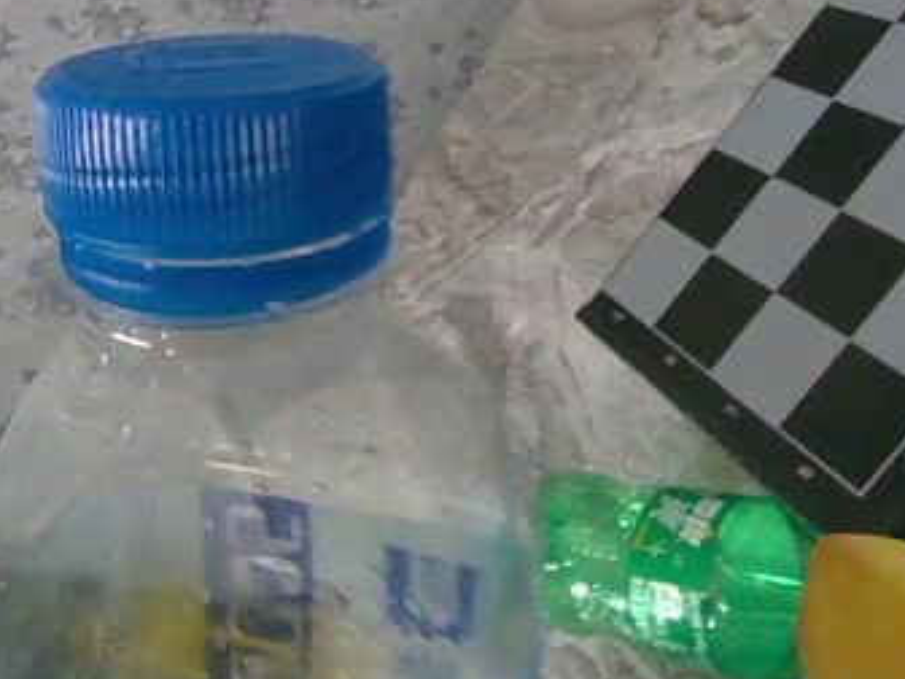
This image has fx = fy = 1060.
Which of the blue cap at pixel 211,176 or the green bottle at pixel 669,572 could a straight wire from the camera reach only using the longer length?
The green bottle.
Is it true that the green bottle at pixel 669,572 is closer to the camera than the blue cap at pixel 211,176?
No.
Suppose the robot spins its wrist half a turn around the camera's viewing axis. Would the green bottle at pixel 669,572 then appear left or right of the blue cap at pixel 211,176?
Left.
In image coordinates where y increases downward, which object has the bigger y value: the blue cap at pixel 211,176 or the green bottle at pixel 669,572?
The green bottle.
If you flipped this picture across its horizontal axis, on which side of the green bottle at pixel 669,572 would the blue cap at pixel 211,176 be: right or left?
Left.
